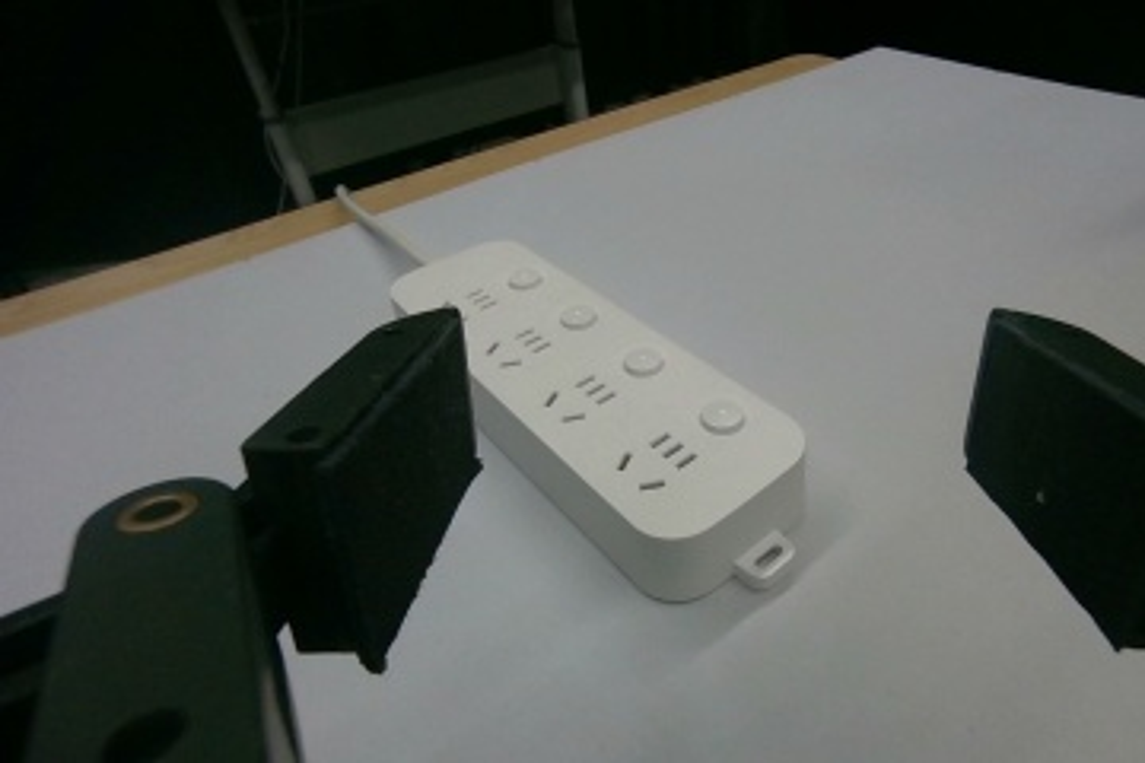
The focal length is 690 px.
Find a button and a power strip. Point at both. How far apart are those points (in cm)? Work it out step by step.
Button: at (723, 418), depth ~ 23.2 cm
Power strip: at (656, 453), depth ~ 22.2 cm
Offset across the image ~ 2.5 cm
Depth offset = 23.2 - 22.2 = 1.0 cm
Distance = sqrt(offset across the image**2 + depth offset**2) = sqrt(2.5**2 + 1.0**2) = 2.7 cm
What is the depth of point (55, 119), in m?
1.304
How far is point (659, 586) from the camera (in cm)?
20.9
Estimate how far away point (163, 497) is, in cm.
7.1
